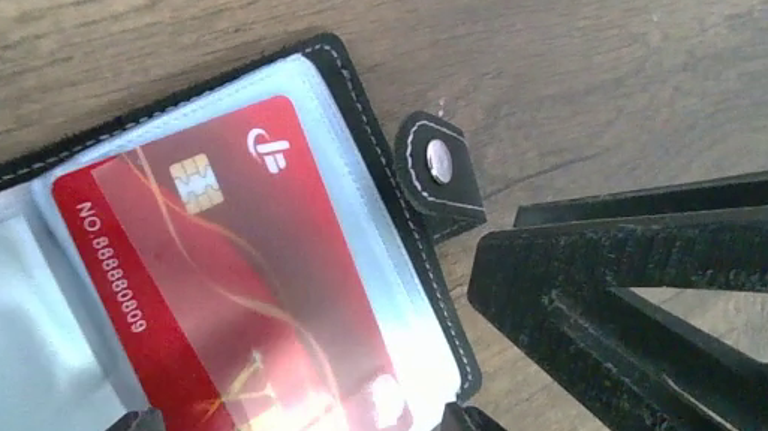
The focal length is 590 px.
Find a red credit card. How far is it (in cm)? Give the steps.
Position in the image: (207, 232)
Opposite edges: (135, 370), (355, 269)
Span in pixels = √((355 − 135)² + (370 − 269)²) = 242 px
Real span ≈ 5.2 cm
Depth = focal length × real span ÷ span in pixels = 590 × 5.2 ÷ 242 = 12.7 cm
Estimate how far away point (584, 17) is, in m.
0.188
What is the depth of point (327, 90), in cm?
13.8
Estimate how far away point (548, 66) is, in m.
0.181
